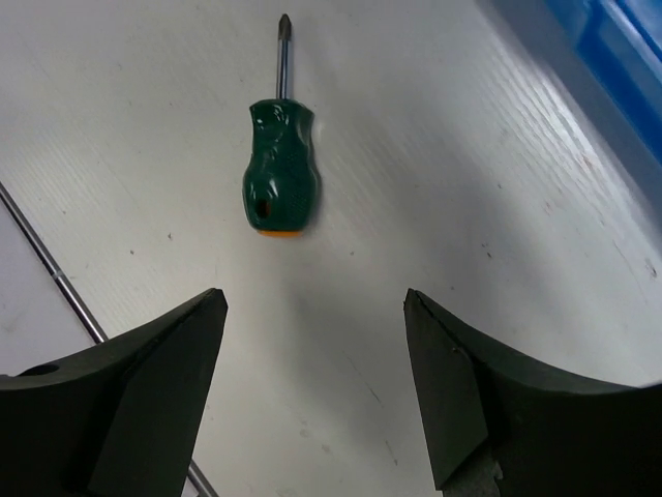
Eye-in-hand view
(1) What's the range from the camera to the surface at (x=363, y=141), in m?
Solution: around 0.186m
(2) In terms of distance from the camera, does the surface at (x=400, y=216) exceed the surface at (x=118, y=385)?
Solution: yep
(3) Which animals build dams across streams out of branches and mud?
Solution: Beavers build dams out of branches and mud.
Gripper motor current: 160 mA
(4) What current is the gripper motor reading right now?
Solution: The gripper motor current is 160 mA.
(5) What distance is the point at (x=434, y=186) from the camera at, in m?
Solution: around 0.180m
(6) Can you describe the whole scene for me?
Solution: A short screwdriver with a dark green handle lies on a pale, scuffed surface. Two dark gripper fingers reach in from the bottom corners, and part of a blue object shows at the top right. A thin metallic strip or rod runs diagonally along the left side.
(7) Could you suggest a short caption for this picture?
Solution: Stubby screwdriver on a pale surface
